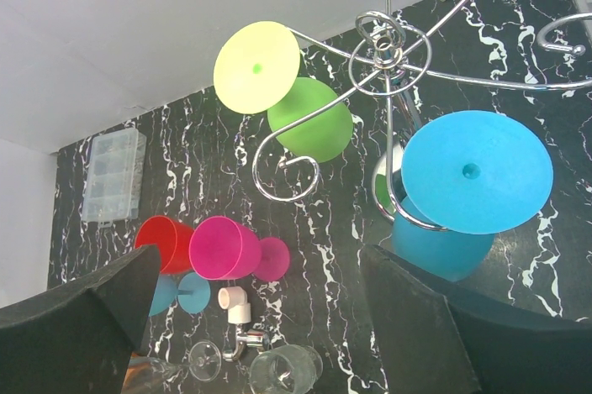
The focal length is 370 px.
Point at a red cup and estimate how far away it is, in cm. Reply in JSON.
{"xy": [162, 233], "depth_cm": 56.2}
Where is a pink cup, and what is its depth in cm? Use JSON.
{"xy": [222, 245], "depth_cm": 51.9}
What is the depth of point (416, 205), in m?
0.203
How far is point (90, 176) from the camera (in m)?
0.830
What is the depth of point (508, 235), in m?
0.470
